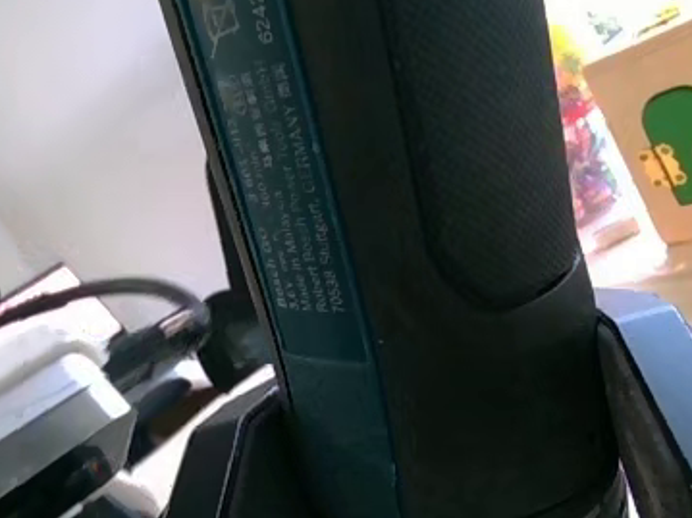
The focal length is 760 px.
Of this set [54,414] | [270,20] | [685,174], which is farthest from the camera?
[685,174]

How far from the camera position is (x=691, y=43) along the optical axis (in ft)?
1.326

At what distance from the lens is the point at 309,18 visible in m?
0.064

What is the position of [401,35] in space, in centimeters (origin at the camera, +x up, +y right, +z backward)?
(1.8, 0.5, -6.4)

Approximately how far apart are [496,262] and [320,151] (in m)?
0.019

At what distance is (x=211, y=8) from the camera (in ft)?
0.222

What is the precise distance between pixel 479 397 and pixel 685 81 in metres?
0.402

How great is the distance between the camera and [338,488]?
0.079 metres

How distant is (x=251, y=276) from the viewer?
0.254 feet

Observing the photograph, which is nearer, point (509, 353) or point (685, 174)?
point (509, 353)

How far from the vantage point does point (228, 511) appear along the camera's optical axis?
0.068 m

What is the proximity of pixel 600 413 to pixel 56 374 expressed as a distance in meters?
0.111

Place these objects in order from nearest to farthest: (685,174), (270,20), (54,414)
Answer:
(270,20) → (54,414) → (685,174)

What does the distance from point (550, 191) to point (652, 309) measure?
0.73 inches

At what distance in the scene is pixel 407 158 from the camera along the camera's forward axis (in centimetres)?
6.6

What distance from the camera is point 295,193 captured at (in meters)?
0.069

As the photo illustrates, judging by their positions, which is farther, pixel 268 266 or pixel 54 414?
pixel 54 414

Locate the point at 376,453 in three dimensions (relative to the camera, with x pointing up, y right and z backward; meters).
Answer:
(-0.020, 0.003, -0.075)

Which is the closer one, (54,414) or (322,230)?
(322,230)

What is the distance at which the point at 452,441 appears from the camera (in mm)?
73

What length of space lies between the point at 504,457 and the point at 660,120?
414 millimetres

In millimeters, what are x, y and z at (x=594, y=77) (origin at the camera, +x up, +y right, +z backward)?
(109, 150, -457)
